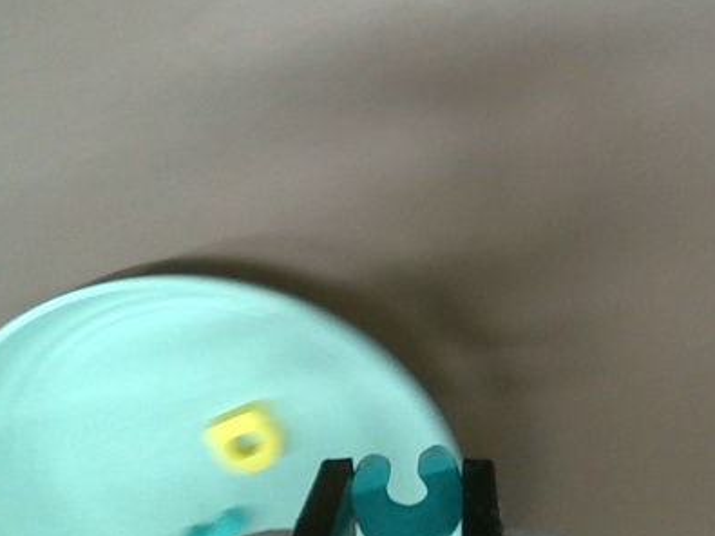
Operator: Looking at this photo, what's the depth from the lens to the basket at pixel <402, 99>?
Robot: Not in view
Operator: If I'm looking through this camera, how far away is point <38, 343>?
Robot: 26.5 centimetres
